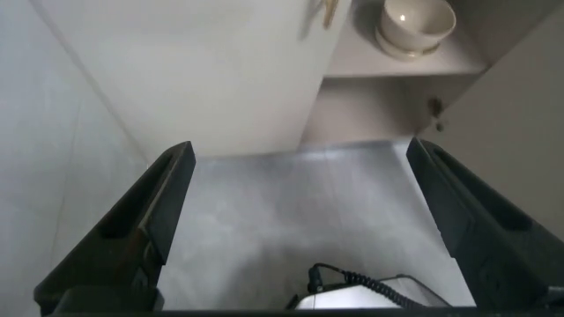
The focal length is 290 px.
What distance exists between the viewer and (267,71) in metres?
0.499

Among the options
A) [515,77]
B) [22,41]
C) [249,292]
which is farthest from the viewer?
[249,292]

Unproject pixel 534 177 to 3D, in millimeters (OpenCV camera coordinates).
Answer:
(510, 31, 573)

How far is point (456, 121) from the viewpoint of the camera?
28.02 inches

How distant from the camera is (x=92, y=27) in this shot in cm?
36.8

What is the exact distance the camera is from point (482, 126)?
64.8cm

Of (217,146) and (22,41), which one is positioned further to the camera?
(217,146)

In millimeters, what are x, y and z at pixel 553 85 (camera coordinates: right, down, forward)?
(484, -135, 505)

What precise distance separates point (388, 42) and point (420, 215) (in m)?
0.549

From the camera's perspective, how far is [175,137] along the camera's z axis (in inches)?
25.74

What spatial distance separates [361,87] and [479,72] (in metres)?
0.333

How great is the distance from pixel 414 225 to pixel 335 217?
0.817ft

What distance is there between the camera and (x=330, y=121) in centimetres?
83.8

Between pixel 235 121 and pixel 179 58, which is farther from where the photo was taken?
pixel 235 121

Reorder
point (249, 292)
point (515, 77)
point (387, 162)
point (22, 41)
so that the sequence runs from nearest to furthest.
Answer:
point (22, 41), point (515, 77), point (249, 292), point (387, 162)

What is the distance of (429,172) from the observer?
111 millimetres

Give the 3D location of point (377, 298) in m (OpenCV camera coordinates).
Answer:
(0.180, 0.251, 0.530)

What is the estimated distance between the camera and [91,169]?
50.5cm

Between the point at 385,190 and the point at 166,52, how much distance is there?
0.743 m

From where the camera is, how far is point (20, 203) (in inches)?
13.24

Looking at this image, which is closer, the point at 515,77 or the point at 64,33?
the point at 64,33

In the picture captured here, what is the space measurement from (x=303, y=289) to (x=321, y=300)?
9.45 inches

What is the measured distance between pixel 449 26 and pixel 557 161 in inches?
12.74
